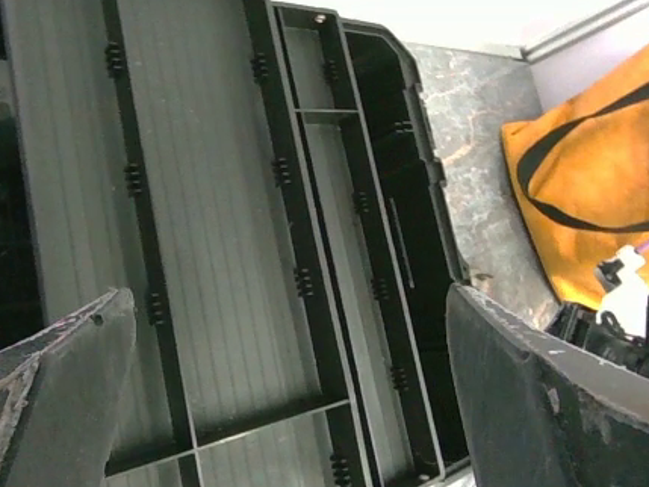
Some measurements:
How far from the camera would you say the spot at <176, 212> is?
32.3 cm.
Can you estimate how far the spot at <366, 419> is from the spot at <176, 212>?
20.3 cm.
depth from camera for the spot at <406, 410>
45.9 cm.
Distance from camera: which is greater, the spot at <439, 207> or the spot at <587, 380>?
The spot at <439, 207>.
